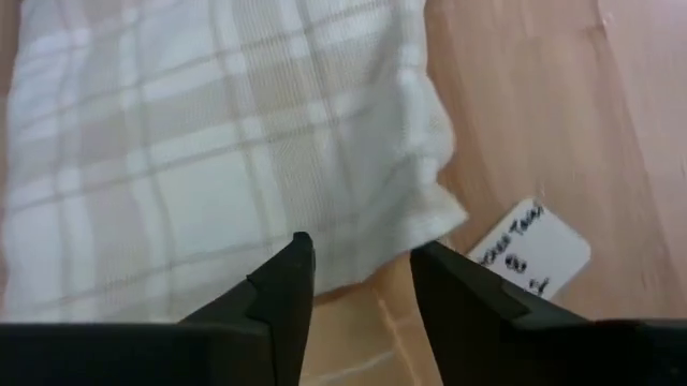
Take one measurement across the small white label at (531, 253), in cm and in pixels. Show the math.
Physical size ≈ 3.8 cm
Edges: (499, 221), (564, 285)
Size in the image = √((564 − 499)² + (285 − 221)²) = 91 px
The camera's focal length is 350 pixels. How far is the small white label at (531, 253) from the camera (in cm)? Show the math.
Distance from the camera = focal length × physical size ÷ size in the image = 350 × 3.8 ÷ 91 = 14.6 cm
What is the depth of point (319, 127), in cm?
16.2
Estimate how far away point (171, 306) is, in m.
0.163
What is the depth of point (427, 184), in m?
0.130
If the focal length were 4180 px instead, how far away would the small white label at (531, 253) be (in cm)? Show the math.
Distance from the camera = focal length × physical size ÷ size in the image = 4180 × 3.8 ÷ 91 = 174.5 cm
